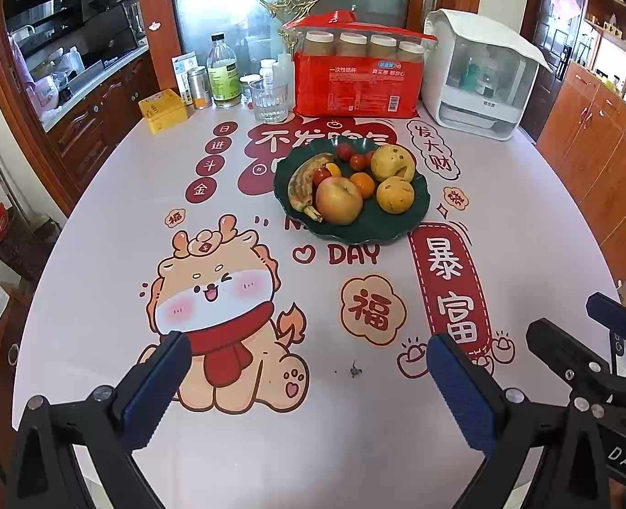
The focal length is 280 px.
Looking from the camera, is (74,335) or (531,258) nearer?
(74,335)

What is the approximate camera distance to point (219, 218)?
398mm

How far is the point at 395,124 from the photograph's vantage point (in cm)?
56.9

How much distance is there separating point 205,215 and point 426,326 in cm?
34.5

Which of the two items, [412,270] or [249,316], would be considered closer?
[249,316]

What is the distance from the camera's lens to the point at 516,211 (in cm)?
42.7

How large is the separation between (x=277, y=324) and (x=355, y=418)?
0.444ft

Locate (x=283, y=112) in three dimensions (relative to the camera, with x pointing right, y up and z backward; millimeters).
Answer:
(-62, 308, -553)

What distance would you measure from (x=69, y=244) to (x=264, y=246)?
38.0 cm

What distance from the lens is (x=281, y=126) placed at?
0.548 meters

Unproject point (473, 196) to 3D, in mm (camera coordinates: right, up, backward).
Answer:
(289, 104, -440)

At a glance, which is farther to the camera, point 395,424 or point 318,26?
point 318,26

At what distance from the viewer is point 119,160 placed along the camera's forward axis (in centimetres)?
50.1

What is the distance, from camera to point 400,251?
369mm

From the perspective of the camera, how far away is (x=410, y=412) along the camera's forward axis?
25.3cm

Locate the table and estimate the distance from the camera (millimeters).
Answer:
(535, 229), 405 millimeters

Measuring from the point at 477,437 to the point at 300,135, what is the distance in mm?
555

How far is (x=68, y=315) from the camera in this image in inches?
11.66
